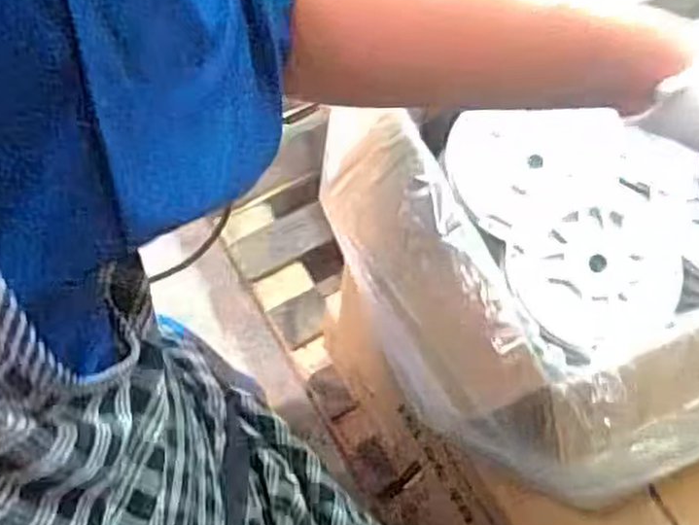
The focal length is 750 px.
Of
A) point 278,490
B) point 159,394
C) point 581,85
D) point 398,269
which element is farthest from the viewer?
point 398,269

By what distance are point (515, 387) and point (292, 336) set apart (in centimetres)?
73.4

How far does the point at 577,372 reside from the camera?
1.689 ft

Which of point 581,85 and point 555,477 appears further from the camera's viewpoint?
point 555,477

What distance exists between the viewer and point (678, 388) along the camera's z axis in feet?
1.78

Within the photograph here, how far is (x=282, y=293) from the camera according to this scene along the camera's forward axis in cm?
127.0

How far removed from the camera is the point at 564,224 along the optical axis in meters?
0.58

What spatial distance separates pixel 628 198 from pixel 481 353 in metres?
0.18

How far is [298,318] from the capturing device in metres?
1.22

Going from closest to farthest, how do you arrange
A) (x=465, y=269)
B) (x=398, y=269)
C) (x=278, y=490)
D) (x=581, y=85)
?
(x=581, y=85)
(x=278, y=490)
(x=465, y=269)
(x=398, y=269)

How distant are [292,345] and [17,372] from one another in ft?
3.48

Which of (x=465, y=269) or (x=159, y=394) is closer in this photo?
(x=159, y=394)

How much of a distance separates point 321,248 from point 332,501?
788 mm

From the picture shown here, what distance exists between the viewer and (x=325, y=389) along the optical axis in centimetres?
117.6

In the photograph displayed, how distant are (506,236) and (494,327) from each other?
9.7cm

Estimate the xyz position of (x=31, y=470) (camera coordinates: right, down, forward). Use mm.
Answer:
(-82, 54, 194)

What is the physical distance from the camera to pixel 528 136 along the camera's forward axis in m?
0.61

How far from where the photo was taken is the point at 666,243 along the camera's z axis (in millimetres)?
586

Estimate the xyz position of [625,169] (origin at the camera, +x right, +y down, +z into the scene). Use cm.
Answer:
(22.2, -7.4, 59.9)

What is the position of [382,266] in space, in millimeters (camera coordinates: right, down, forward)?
(28, 4, 610)

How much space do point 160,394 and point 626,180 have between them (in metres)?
0.42

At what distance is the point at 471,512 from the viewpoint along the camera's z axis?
0.80 m

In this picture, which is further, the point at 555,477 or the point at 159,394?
the point at 555,477
